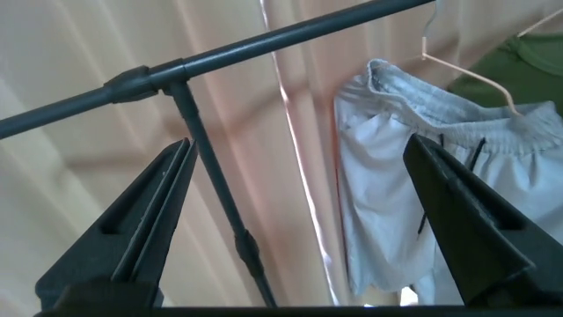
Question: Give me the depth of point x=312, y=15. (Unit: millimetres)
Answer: 511 millimetres or so.

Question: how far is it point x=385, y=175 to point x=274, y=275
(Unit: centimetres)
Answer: 48.1 centimetres

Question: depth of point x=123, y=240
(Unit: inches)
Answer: That's 3.7 inches.

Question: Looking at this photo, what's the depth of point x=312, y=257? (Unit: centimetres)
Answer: Depth: 80.6 centimetres.

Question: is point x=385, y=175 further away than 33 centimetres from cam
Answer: yes

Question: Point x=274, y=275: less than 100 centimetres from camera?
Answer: yes

